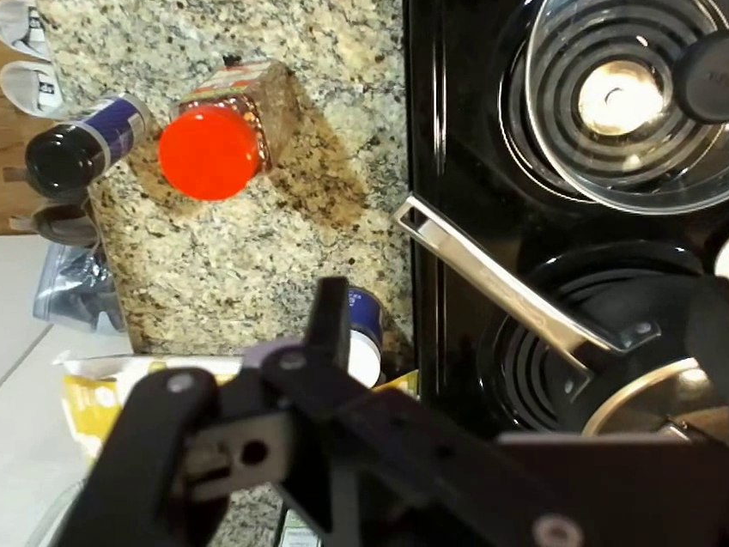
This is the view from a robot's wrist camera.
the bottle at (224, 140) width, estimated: 0.072 m
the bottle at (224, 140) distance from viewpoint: 0.371 m
